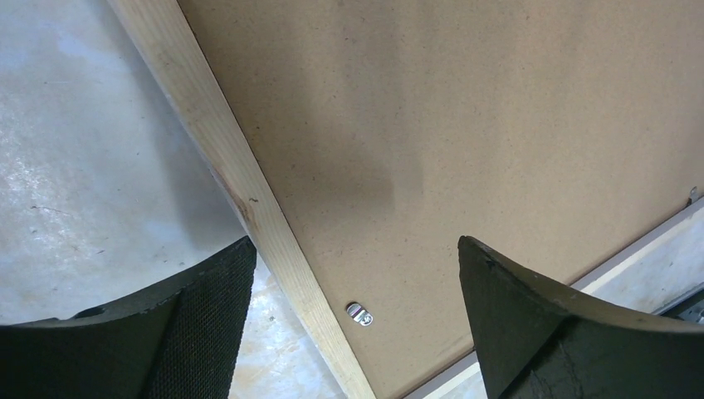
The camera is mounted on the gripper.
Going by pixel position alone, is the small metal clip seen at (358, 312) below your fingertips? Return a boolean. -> True.
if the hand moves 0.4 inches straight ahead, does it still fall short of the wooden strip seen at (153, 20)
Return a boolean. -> True
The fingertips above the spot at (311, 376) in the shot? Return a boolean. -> True.
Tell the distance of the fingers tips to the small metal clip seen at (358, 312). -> 69 millimeters.
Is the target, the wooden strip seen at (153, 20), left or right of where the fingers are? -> Left.
